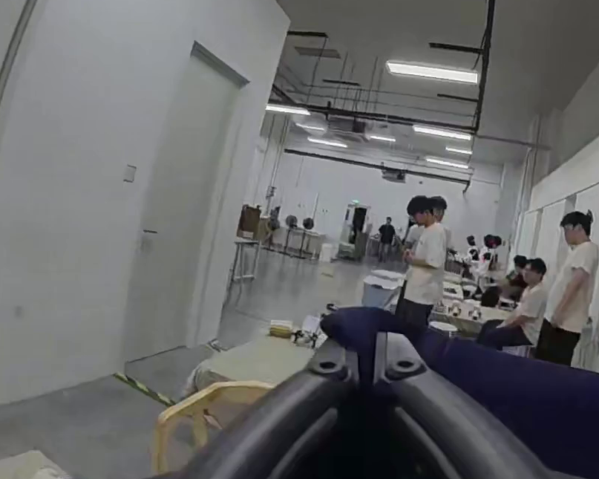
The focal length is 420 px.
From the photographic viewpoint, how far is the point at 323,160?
7.612m

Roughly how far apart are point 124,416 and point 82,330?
0.554 m

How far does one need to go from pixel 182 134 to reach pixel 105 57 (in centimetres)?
94.6

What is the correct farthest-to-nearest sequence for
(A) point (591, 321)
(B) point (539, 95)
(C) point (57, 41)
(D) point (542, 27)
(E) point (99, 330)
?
(B) point (539, 95)
(D) point (542, 27)
(A) point (591, 321)
(E) point (99, 330)
(C) point (57, 41)

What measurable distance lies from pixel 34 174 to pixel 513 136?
749.1 cm

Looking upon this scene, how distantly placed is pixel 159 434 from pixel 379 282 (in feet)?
13.966

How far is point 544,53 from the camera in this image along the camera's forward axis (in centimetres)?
608.1

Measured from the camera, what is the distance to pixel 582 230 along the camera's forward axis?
2.820 meters

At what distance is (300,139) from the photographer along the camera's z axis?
7.846 metres

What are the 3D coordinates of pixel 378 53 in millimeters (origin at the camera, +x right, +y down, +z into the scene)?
(1568, -3794, 7928)

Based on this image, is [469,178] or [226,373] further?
[469,178]

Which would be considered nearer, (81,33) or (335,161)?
(81,33)

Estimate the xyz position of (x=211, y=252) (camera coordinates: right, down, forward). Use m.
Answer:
(-0.737, 0.117, 3.538)

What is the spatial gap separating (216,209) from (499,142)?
5714 mm

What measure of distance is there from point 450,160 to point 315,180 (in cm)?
249.4

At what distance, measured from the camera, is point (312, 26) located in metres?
7.723

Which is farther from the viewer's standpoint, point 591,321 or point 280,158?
point 280,158

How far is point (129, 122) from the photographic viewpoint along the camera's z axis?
90.93 inches

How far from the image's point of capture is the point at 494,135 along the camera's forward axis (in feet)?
23.282

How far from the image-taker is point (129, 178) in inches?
96.12

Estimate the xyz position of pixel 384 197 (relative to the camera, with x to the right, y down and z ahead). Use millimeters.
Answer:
(1458, -709, 7185)

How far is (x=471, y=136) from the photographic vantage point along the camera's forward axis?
6955 millimetres

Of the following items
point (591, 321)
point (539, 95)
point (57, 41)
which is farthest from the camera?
point (539, 95)
